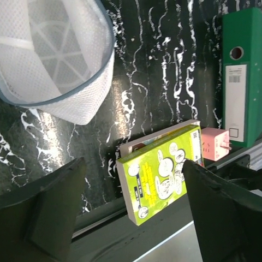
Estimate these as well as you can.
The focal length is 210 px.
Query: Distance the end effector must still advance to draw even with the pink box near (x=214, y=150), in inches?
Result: ~7.7 inches.
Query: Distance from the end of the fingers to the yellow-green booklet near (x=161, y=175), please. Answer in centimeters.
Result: ~26.7 centimeters.
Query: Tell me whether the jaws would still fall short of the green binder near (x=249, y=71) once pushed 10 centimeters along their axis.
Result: Yes.
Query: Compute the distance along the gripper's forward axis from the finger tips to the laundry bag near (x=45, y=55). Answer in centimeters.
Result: ~19.4 centimeters.
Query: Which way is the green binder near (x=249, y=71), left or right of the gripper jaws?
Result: Right.
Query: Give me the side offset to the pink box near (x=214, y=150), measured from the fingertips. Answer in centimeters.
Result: Right: 17.2 centimeters.
